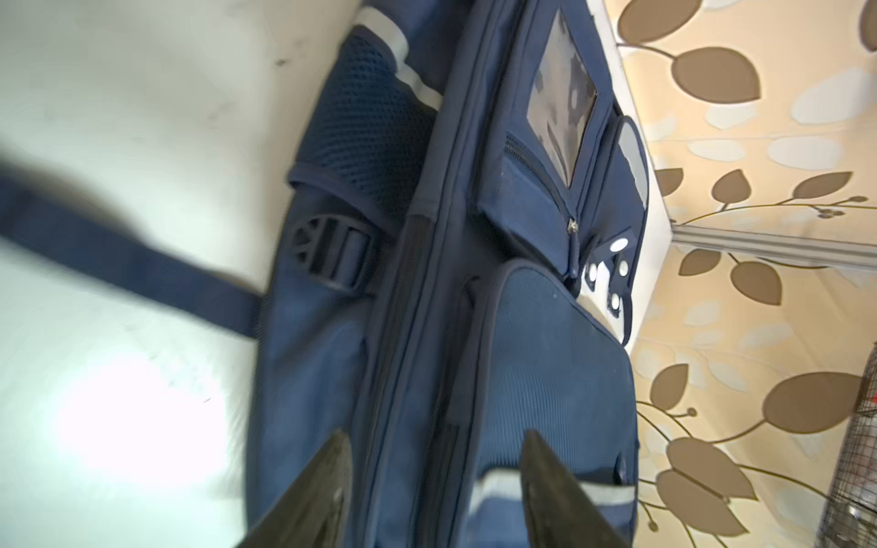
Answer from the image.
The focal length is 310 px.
Query: Align with the strap near (175, 276): left or right? Tell me briefly.
Result: My answer: left.
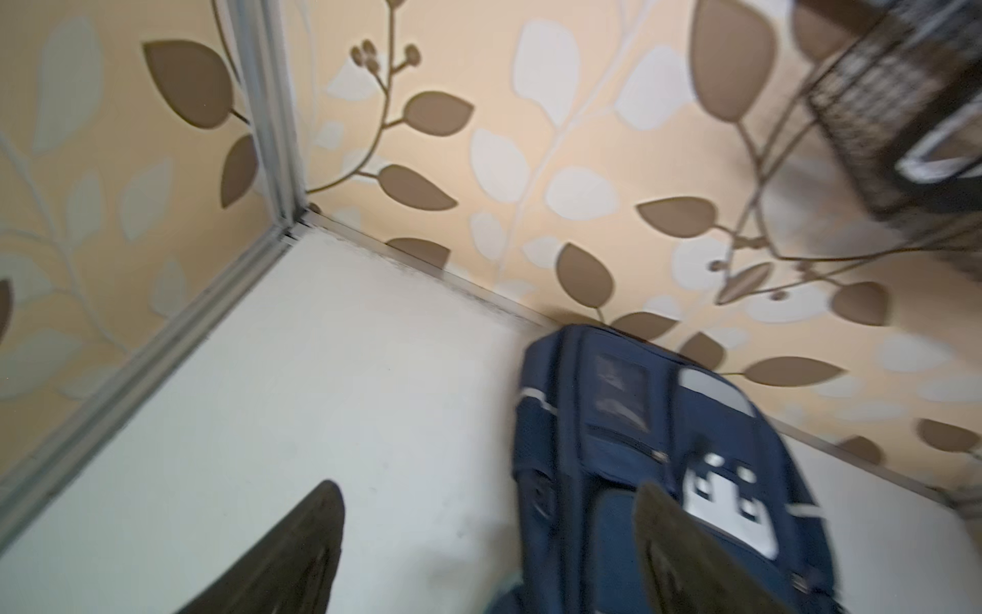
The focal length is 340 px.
Query: Align with the backpack near (629, 416): left or right? Tell me briefly.
Result: My answer: right.
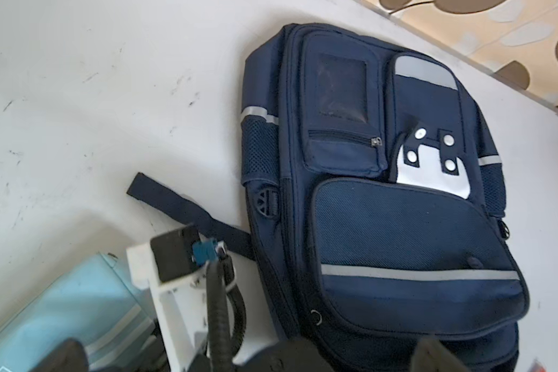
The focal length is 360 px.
Query: Align with the backpack near (372, 163): left or right? Tell me briefly.
Result: My answer: right.
